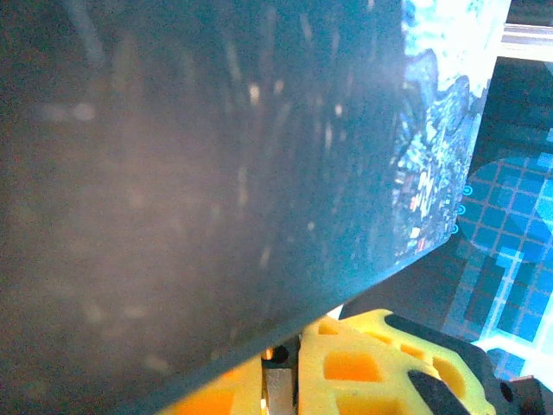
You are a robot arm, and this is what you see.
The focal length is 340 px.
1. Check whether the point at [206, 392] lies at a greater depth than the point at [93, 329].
yes
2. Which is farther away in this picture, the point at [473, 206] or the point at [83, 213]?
the point at [473, 206]
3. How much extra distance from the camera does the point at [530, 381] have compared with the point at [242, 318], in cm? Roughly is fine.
7 centimeters
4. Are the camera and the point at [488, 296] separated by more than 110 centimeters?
no
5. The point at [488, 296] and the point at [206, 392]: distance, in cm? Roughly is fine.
65 centimeters
